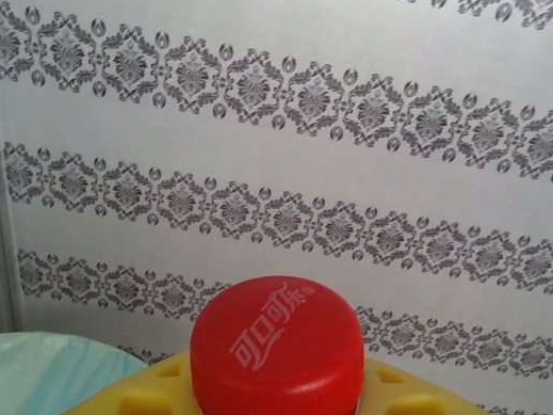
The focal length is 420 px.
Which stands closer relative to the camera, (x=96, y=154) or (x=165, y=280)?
(x=96, y=154)

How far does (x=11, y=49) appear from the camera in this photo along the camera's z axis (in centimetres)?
40.3

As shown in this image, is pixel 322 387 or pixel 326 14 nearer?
pixel 322 387

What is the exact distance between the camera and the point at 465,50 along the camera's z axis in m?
0.39

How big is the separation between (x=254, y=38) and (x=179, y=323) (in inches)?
14.06

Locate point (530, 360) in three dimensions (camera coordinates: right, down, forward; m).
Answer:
(0.339, 0.203, 0.545)

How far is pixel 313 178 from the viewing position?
0.45 m

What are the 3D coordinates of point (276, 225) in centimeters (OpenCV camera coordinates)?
(0.0, 2.1, 47.6)

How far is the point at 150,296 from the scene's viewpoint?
524 mm

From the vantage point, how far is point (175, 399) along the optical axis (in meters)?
0.07

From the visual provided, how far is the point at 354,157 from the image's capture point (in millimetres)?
439

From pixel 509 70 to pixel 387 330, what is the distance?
0.33 meters

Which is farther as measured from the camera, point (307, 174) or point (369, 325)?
point (369, 325)

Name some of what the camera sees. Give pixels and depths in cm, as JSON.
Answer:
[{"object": "red-capped bottle", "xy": [277, 353], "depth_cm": 6.6}]

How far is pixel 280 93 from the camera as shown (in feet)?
1.36

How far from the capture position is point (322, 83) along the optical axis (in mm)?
409

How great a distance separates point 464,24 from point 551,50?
8.7cm

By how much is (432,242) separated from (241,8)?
318mm
